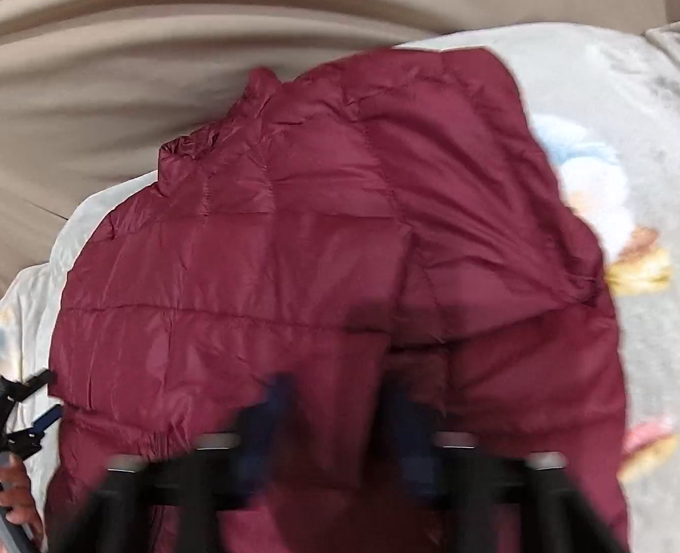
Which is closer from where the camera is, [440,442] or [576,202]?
[440,442]

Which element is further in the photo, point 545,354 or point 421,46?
point 421,46

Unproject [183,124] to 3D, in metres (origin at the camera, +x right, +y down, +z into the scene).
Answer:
(-0.215, -0.216, 0.360)

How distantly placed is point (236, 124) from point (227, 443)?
0.299m

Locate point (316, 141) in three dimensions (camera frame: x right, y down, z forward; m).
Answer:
(-0.015, -0.089, 0.192)

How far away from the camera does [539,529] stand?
0.128 feet

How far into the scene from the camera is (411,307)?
0.467 ft

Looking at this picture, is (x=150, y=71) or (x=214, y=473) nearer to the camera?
(x=214, y=473)

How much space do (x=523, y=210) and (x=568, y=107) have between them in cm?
16.4

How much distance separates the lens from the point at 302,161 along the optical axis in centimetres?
19.4

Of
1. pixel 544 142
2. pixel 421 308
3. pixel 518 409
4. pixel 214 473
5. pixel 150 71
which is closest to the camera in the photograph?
pixel 214 473

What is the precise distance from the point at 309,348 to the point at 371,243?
2.33 inches

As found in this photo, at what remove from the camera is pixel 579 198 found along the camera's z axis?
6.13 inches

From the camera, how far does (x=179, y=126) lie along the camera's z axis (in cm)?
36.0

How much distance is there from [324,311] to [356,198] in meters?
0.066

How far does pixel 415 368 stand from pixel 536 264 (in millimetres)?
76

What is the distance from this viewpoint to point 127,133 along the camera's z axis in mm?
334

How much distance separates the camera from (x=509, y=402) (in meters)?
0.109

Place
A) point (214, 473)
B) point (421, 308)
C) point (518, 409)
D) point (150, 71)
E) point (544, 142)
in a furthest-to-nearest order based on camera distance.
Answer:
point (150, 71) → point (544, 142) → point (421, 308) → point (518, 409) → point (214, 473)

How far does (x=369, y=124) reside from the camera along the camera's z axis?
0.583 feet

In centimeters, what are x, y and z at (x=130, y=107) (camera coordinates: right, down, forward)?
(-27.5, -23.3, 30.2)

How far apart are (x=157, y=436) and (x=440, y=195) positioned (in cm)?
23.0

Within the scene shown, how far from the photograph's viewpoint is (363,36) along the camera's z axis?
1.021 feet
